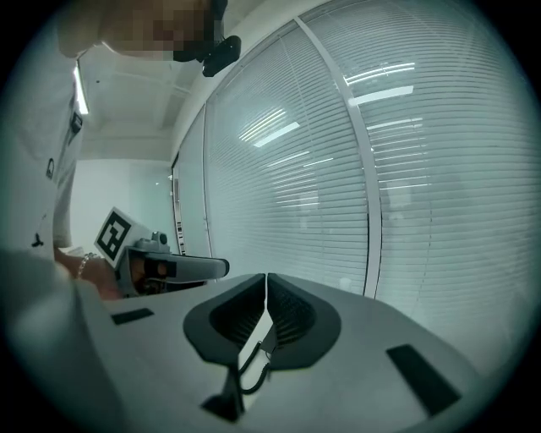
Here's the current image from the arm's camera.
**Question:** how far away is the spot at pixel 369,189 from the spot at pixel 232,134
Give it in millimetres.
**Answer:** 770 mm

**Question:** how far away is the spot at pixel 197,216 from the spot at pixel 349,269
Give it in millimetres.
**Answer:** 1186 mm

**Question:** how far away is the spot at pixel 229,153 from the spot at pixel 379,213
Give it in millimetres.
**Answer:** 778 mm

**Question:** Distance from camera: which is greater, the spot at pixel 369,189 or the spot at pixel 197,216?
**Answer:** the spot at pixel 197,216

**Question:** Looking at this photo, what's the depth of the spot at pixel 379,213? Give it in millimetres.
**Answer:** 268 mm

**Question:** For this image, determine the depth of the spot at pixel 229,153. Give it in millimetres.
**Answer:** 706 mm

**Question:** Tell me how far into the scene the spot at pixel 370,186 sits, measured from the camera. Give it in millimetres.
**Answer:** 276 mm

